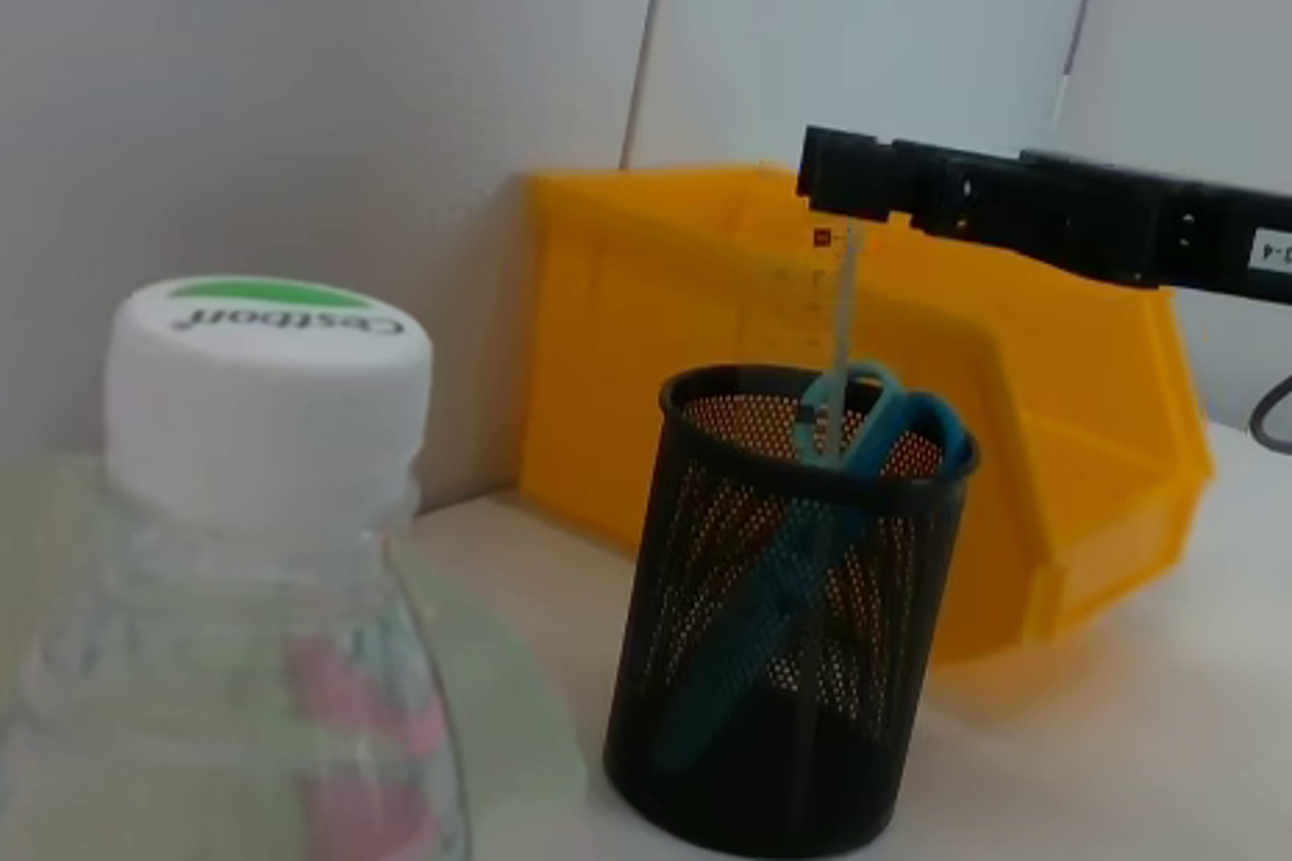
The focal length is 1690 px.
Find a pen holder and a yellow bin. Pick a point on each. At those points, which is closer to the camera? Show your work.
Pen holder: at (787, 598), depth ≈ 40.3 cm
Yellow bin: at (668, 270), depth ≈ 55.2 cm
Depths: 40.3 < 55.2
Closer: pen holder
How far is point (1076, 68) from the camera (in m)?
0.963
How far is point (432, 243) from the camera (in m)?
0.555
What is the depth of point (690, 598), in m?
0.411
